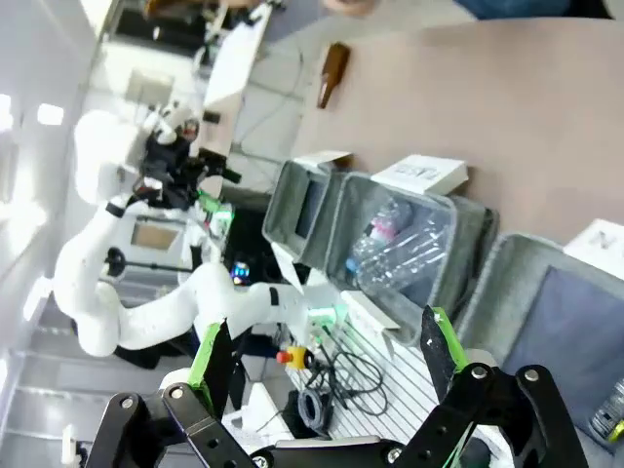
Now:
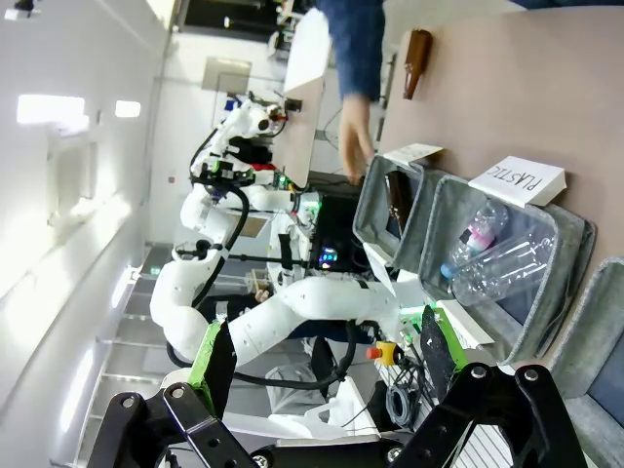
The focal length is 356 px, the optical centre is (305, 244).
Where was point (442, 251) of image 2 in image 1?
[347, 246]
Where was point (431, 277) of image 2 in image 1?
[337, 271]
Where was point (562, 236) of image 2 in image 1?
[461, 216]
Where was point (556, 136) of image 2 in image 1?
[459, 136]
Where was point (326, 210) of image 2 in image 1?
[238, 221]
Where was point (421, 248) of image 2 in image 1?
[327, 243]
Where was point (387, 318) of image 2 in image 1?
[296, 320]
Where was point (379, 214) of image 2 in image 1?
[289, 218]
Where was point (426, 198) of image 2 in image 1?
[332, 196]
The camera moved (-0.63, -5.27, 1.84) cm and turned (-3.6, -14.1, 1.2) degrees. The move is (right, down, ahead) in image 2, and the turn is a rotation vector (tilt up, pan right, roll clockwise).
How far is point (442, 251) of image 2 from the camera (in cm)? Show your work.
Same point in image 1: (347, 246)
Lens distortion: too large to triangulate
Depth by eye ≈ 60.9 cm
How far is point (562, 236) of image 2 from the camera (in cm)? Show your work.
Same point in image 1: (461, 216)
Lens distortion: too large to triangulate
Depth by eye ≈ 33.3 cm
